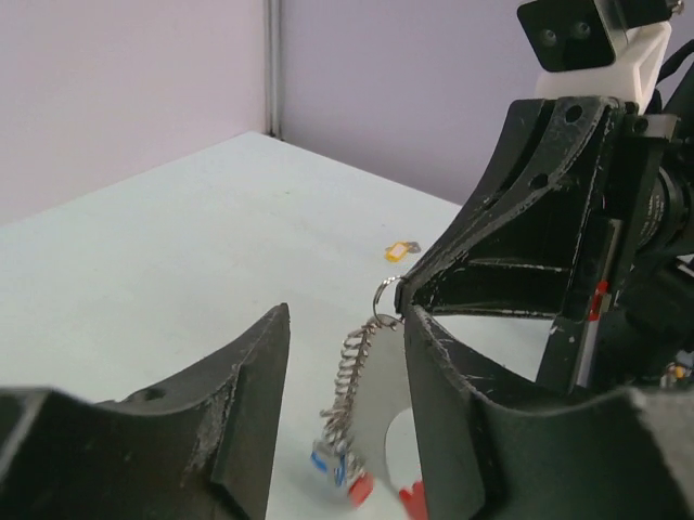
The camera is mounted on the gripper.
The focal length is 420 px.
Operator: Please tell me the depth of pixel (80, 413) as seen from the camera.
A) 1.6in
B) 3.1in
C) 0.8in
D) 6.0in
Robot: A
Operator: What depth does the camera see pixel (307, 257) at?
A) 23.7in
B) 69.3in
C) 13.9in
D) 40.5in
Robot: A
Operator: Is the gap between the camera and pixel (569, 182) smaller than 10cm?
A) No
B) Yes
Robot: A
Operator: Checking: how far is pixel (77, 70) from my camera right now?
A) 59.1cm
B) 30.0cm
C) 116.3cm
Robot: A
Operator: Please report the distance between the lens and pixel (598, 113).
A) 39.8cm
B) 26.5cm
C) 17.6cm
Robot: C
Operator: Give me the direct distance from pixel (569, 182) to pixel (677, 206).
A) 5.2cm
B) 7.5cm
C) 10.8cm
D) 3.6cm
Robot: B
